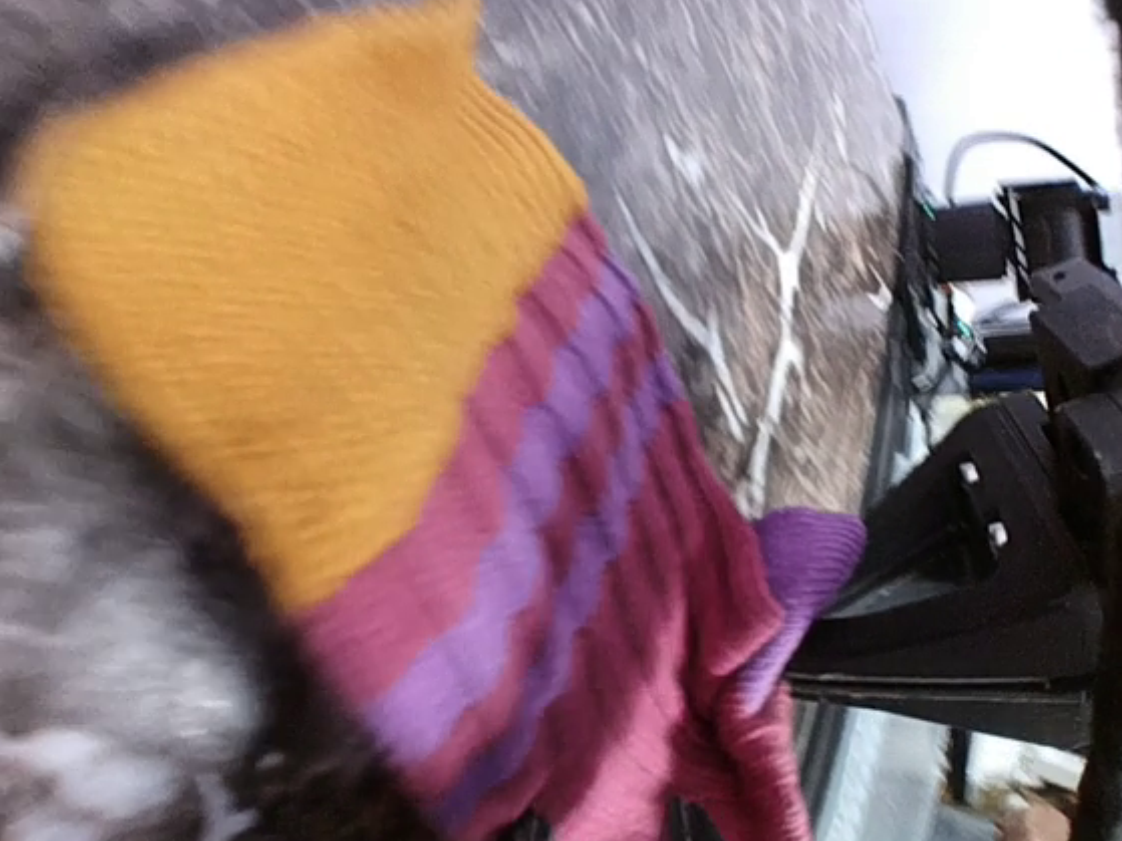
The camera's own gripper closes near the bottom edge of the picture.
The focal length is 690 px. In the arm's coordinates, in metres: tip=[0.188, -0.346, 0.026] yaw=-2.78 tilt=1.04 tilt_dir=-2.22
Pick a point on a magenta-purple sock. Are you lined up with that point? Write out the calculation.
Magenta-purple sock: pixel (811, 550)
Where the gripper would land if lowered straight down: (520, 802)
Gap right in the image ≈ 0.056 m
Gap up in the image ≈ 0.037 m
Image right, in the arm's axes = (cos(yaw), sin(yaw)) = (cos(-2.78), sin(-2.78)) = (-0.935, -0.354)
Image up, in the arm's axes = (-sin(yaw), cos(yaw)) = (0.354, -0.935)
Move = gap right · image right + gap up · image up = 0.056 · (-0.935, -0.354) + 0.037 · (0.354, -0.935) = (-0.039, -0.054) m
Target = tip + move = (0.188, -0.346) + (-0.039, -0.054) = (0.149, -0.400) m
Distance to move = √((-0.039)² + (-0.054)²) = 0.067 m
Lined up (within 0.02 m)? 0.067 ≥ 0.02, so no
